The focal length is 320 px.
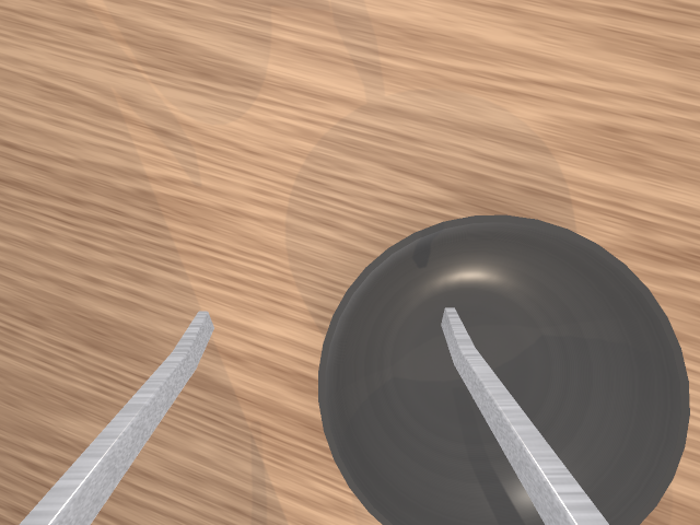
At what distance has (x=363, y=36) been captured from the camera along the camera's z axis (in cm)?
17.5

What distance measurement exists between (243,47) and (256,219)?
0.328 ft

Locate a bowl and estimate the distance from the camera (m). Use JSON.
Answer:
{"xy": [539, 346], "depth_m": 0.158}

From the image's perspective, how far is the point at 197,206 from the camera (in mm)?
183

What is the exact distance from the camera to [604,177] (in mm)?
161

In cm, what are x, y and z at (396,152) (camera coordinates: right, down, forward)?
(2.5, -6.0, 17.2)

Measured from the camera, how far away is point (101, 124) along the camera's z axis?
19.1 cm

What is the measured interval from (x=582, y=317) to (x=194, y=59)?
249 millimetres

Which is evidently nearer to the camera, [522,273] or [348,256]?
[522,273]

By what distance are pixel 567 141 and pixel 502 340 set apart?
107 mm

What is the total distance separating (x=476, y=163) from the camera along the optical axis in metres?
0.167

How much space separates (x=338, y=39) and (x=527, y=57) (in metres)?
0.102

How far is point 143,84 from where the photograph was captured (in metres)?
0.189

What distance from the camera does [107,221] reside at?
18.9 cm

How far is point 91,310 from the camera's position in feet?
0.618

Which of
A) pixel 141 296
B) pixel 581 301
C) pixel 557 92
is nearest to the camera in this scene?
pixel 581 301

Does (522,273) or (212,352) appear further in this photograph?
(212,352)

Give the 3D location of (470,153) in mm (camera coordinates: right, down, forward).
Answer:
(64, -58, 168)
